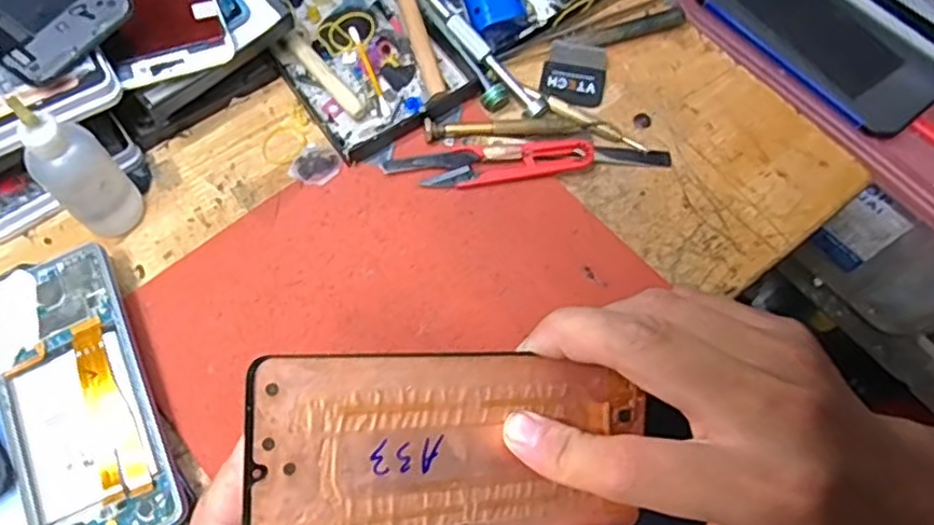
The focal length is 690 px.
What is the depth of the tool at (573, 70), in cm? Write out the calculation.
Opposite edges: (543, 67), (606, 80)
Physical span across the line of sight ≈ 4.2 cm
Span in pixels = √((606 - 543)² + (80 - 67)²) = 64 px
Depth = focal length · physical span / span in pixels = 690 · 4.2 / 64 = 45.3 cm
